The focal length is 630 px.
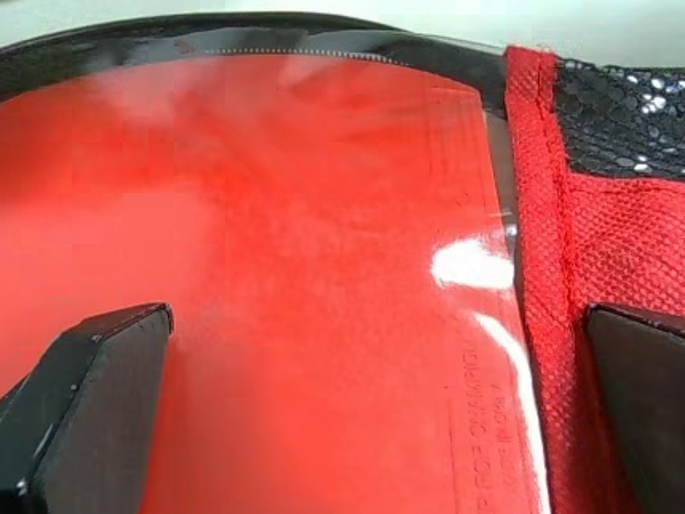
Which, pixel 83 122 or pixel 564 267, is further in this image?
pixel 83 122

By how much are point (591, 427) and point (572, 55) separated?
0.116 meters

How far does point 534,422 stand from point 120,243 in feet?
0.268

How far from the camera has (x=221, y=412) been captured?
100 mm

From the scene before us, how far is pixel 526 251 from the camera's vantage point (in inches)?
4.50

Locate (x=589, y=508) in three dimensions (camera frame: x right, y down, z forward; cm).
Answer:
(3.5, 3.6, 8.9)

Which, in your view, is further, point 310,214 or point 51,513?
point 310,214

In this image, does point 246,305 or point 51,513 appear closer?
point 51,513

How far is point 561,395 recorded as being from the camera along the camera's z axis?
98 millimetres

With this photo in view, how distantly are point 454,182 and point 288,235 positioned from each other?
1.38 inches

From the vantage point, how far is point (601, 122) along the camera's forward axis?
13.4 cm

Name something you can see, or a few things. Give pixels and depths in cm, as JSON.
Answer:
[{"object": "paddle", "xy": [186, 302], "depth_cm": 11.3}]

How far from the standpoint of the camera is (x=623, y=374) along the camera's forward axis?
0.091m

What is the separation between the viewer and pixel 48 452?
60 mm

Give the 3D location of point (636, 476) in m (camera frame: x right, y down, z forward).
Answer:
(0.040, 0.030, 0.086)

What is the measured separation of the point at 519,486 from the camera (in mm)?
91

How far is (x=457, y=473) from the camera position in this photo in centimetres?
9.3

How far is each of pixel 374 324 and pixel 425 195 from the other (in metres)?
0.032
